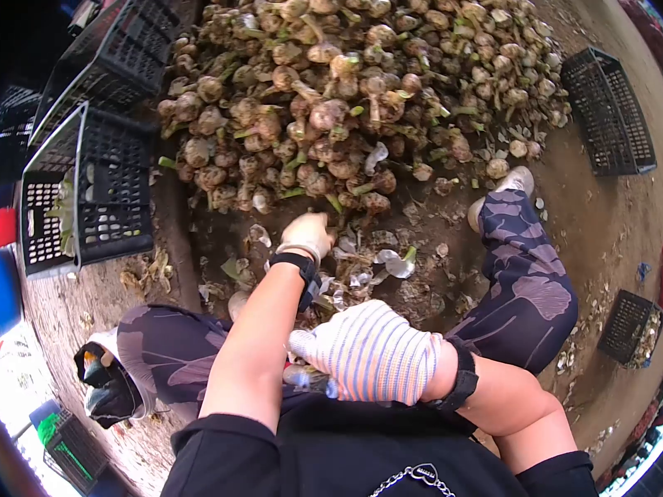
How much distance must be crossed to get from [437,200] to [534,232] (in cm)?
26.2

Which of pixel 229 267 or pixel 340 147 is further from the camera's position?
pixel 229 267

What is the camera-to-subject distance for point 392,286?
566 mm

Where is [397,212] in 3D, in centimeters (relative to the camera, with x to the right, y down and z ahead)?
(14.6, -8.2, 55.2)

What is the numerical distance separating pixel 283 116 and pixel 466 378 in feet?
1.630

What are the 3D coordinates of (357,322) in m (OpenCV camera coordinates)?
(0.020, 0.058, 0.194)

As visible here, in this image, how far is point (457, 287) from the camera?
56.8 cm

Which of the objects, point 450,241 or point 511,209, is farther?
point 450,241

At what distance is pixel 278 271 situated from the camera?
0.345 meters

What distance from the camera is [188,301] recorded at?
0.511 meters

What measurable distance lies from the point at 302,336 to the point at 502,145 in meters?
0.661

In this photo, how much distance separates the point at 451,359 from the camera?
0.582 feet

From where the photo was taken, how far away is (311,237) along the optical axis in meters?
0.389

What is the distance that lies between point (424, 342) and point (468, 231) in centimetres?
47.0

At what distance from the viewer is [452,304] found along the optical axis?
1.882ft

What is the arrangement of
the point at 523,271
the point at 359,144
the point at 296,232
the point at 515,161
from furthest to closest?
1. the point at 515,161
2. the point at 359,144
3. the point at 296,232
4. the point at 523,271

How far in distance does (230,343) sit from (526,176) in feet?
2.311

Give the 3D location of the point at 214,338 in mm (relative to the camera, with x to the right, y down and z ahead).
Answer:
(-170, 126, 321)

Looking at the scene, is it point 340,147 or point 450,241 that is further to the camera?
point 450,241

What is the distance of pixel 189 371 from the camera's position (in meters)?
0.265

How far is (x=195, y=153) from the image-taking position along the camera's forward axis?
16.72 inches

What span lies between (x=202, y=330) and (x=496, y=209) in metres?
0.567

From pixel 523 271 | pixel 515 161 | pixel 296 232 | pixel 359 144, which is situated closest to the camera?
pixel 523 271
